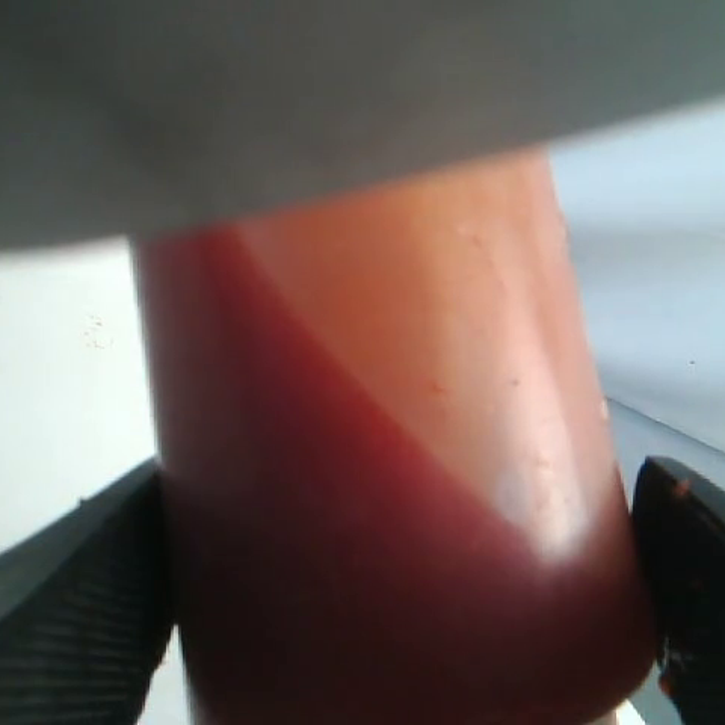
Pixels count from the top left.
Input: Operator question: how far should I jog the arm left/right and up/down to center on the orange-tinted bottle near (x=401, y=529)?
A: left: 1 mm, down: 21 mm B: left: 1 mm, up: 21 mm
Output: B
